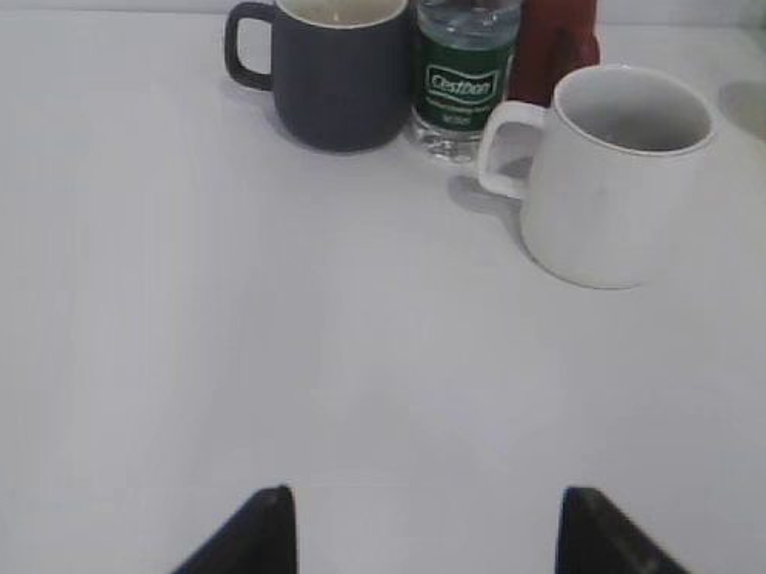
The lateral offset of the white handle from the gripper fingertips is 2in to the right.
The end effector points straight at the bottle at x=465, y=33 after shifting 1in to the right and 3in up.
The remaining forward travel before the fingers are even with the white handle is 12in.
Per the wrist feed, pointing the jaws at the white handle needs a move up.
